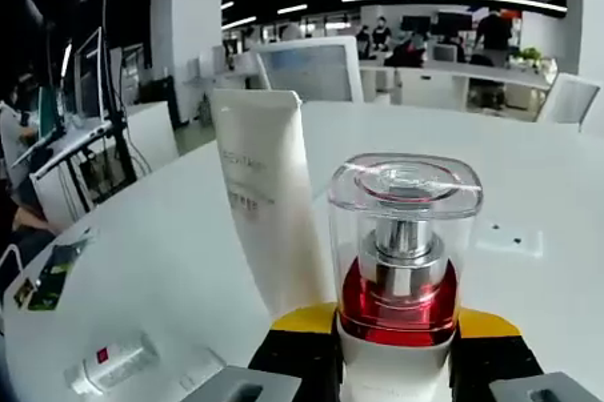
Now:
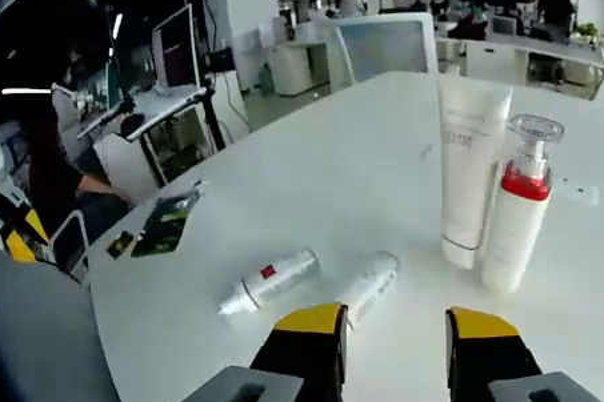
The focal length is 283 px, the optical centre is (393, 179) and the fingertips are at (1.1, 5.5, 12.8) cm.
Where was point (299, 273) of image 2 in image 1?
[132, 362]
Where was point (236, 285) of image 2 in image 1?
[79, 366]
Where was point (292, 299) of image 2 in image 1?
[133, 389]
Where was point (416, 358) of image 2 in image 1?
out of view
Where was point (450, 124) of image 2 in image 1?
[231, 179]
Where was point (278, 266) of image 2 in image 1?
[110, 351]
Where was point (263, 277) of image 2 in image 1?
[98, 361]
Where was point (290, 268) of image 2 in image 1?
[121, 355]
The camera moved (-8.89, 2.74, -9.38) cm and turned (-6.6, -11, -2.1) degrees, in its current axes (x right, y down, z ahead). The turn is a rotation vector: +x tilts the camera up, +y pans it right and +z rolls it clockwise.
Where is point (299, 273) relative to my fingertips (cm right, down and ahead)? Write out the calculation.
Same point in image 1: (132, 362)
Lens distortion: too large to triangulate
Depth by eye ≈ 25.4 cm
Right of the camera ≈ -9.2 cm
Down from the camera ≈ 9.2 cm
From the fingertips = (right, down, depth) − fingertips = (-9.2, 9.2, 25.4) − (1.1, 5.5, 12.8) = (-10.3, 3.7, 12.6) cm
Between the fingers? no
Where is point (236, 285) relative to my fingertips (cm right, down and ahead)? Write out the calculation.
Same point in image 1: (79, 366)
Lens distortion: too large to triangulate
Depth by eye ≈ 23.2 cm
Right of the camera ≈ -15.3 cm
Down from the camera ≈ 10.4 cm
From the fingertips = (right, down, depth) − fingertips = (-15.3, 10.4, 23.2) − (1.1, 5.5, 12.8) = (-16.4, 4.9, 10.4) cm
Between the fingers? no
